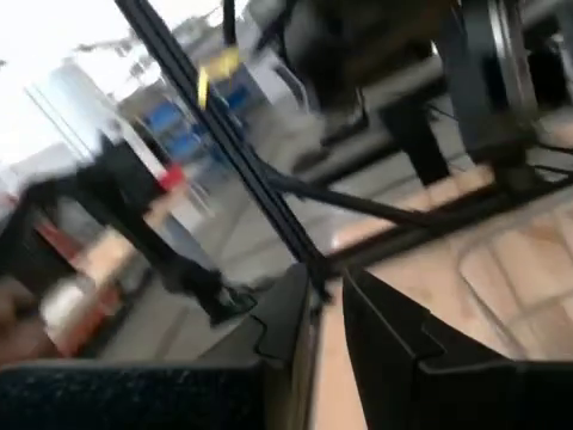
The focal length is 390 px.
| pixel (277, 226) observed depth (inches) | 25.5 |
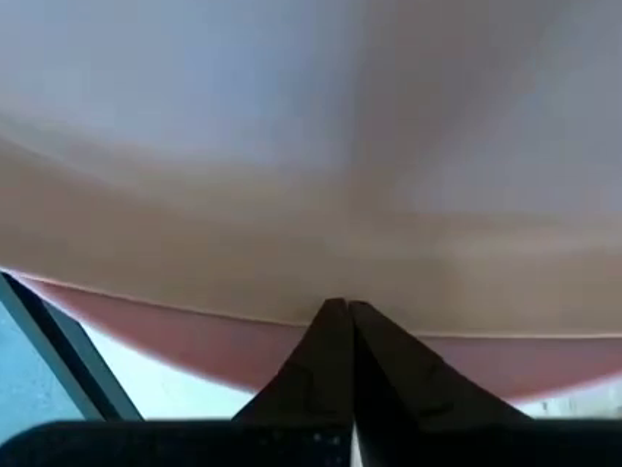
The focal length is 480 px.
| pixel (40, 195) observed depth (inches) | 4.5 |
